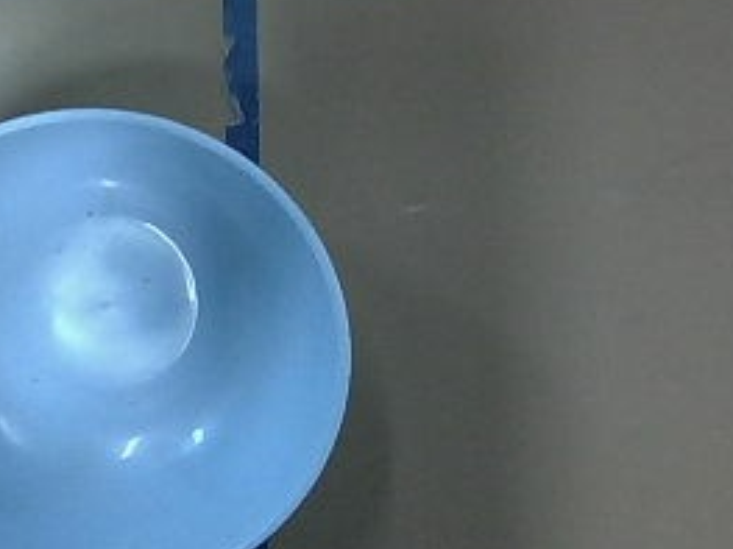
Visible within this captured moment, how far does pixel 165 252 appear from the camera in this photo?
1.268 feet

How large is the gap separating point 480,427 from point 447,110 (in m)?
0.102

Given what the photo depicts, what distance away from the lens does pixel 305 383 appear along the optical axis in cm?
37.1

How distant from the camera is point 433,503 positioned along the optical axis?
423 millimetres

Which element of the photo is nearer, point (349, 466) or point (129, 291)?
point (129, 291)

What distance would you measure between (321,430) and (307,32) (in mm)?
115

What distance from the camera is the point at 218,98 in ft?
1.242

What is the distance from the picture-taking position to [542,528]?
1.408 feet

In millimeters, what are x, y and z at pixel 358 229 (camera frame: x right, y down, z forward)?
(-3, -14, 395)

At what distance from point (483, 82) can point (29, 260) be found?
146 millimetres

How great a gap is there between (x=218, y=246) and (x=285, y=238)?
32 millimetres

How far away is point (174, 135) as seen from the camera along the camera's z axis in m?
0.342

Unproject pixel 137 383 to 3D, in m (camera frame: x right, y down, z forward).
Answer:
(-0.071, 0.034, 0.398)

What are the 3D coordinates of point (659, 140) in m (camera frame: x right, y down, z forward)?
(0.087, -0.040, 0.398)

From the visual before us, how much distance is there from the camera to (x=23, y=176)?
0.363m

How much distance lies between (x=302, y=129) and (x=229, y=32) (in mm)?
36

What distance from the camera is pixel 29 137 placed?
341 millimetres

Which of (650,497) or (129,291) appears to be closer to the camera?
(129,291)

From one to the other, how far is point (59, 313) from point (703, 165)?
0.200 meters

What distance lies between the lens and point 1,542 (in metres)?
0.363
